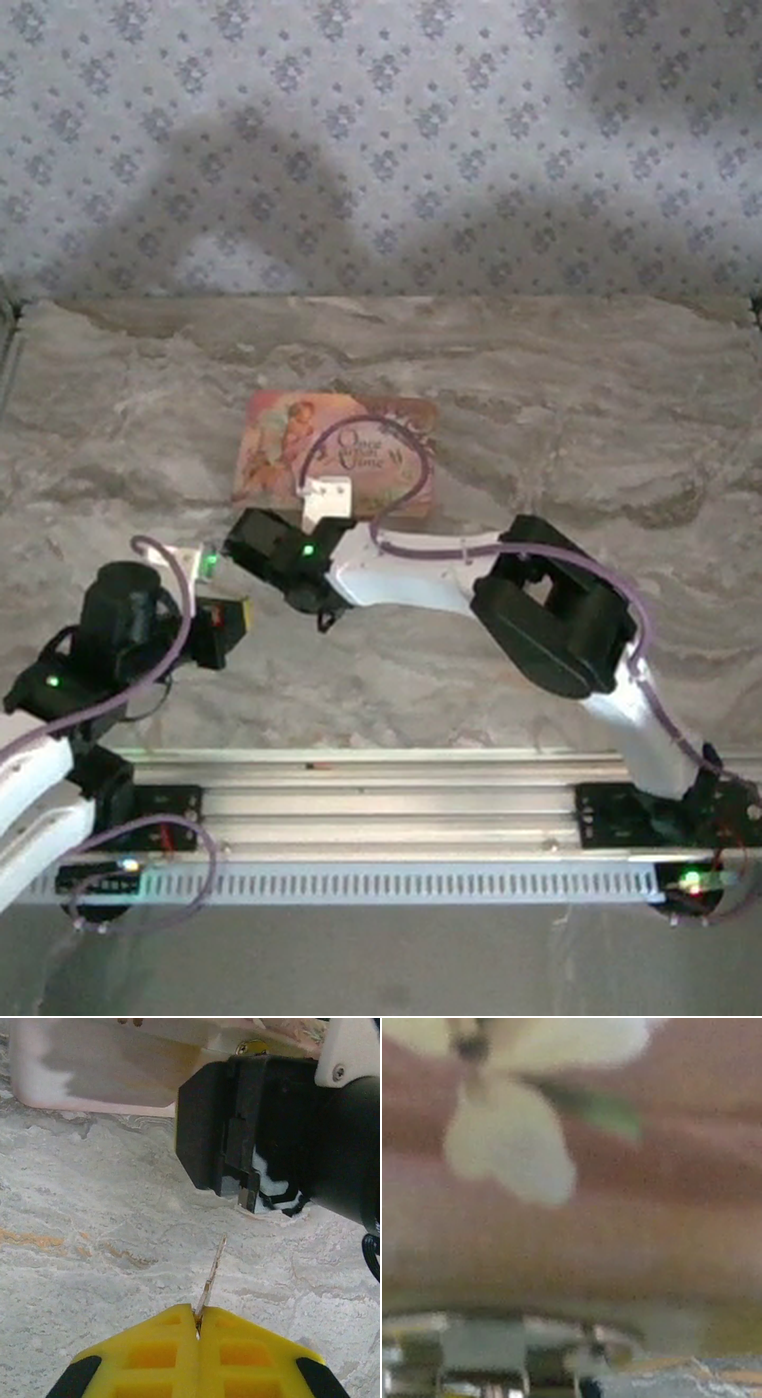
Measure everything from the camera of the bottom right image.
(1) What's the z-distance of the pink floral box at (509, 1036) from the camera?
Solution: Around 4.4 centimetres.
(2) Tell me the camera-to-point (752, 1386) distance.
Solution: Somewhere near 12.4 centimetres.
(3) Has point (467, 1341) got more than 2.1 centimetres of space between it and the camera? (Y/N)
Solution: Y.
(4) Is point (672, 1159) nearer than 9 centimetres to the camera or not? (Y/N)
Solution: Y.
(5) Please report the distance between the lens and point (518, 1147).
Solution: 4.2 centimetres or so.
